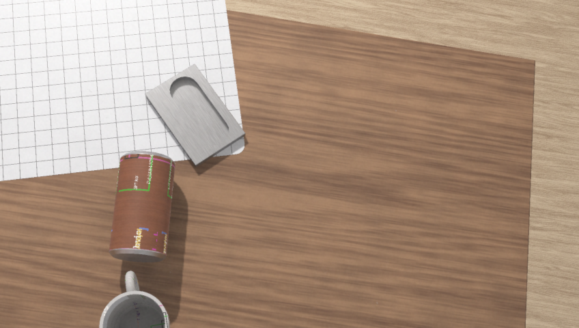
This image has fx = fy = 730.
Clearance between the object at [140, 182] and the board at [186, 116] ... 2.6 cm
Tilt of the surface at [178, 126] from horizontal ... 0 deg
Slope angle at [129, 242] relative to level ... 12 deg
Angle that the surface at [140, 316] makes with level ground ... 0 deg
